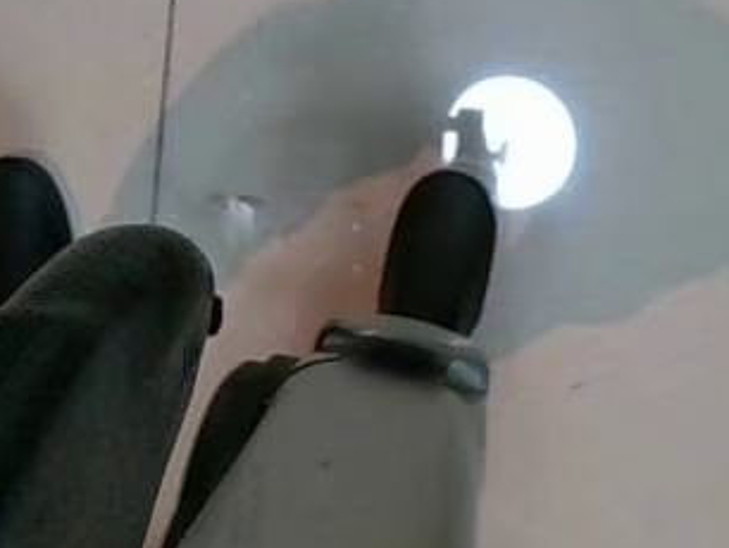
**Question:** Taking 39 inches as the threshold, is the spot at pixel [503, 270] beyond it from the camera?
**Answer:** No.

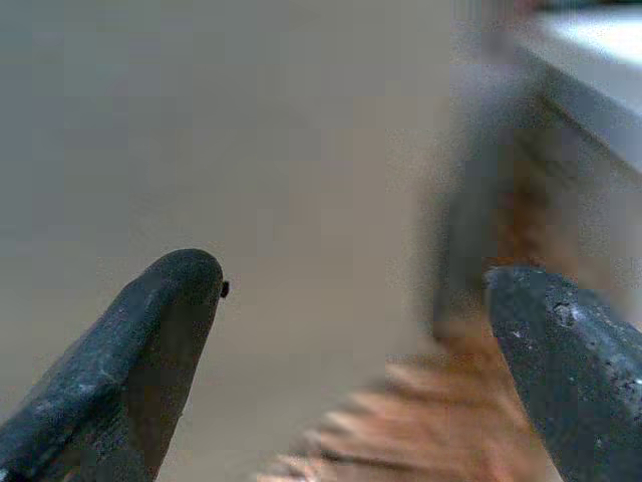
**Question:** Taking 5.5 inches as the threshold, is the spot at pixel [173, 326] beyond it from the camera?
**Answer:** No.

